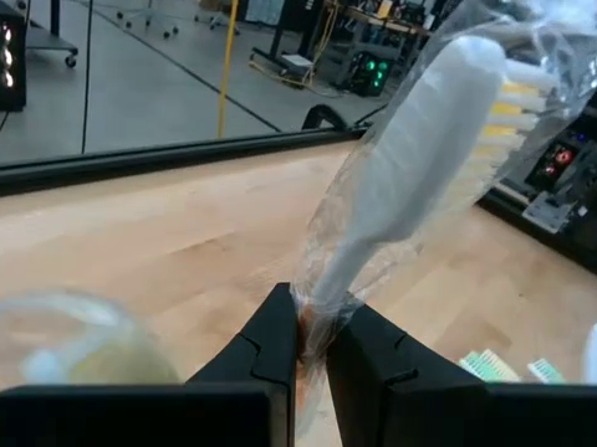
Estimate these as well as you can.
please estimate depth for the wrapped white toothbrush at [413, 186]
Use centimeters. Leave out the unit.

7.1

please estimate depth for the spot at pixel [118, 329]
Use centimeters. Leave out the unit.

23.3

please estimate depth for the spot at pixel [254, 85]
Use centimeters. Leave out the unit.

387.8

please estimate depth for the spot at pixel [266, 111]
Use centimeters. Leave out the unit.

338.6

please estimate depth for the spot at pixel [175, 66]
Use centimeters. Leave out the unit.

361.2

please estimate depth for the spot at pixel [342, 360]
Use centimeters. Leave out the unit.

8.1

